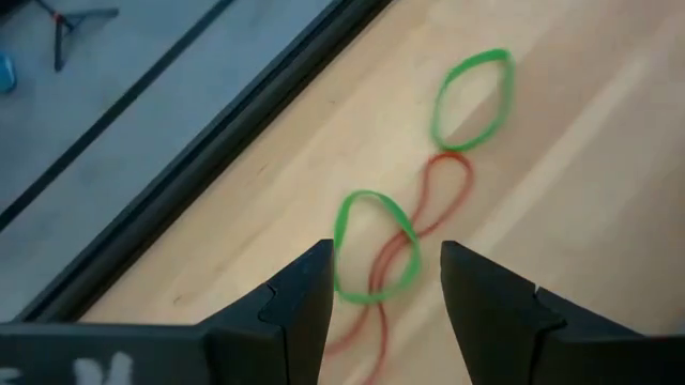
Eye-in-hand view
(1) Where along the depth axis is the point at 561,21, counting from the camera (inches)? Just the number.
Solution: 8.5
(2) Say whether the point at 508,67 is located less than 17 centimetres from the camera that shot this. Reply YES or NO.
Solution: NO
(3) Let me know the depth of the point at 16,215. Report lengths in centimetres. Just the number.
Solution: 136.0
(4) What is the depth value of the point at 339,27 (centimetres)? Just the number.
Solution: 23.2
